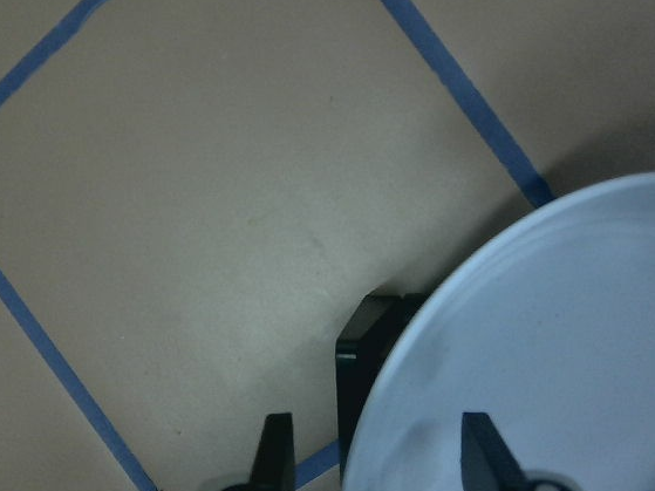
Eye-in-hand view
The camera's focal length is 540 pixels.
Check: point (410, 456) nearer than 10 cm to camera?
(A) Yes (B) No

(B) No

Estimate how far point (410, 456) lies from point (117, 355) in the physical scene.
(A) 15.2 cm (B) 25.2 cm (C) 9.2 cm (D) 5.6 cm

(A) 15.2 cm

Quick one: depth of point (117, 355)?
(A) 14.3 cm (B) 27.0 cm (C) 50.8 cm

(B) 27.0 cm

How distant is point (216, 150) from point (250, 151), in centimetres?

1.6 cm.

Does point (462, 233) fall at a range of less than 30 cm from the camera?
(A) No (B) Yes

(B) Yes

